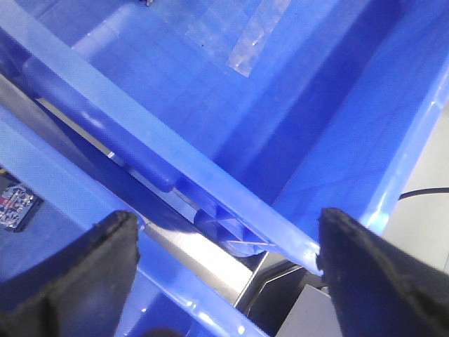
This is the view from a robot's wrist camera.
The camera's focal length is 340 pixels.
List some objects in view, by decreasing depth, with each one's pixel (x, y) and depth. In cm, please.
blue plastic bin: [265, 116], 39.0 cm
small electronic component: [18, 203], 27.2 cm
blue plastic bin: [164, 293], 16.9 cm

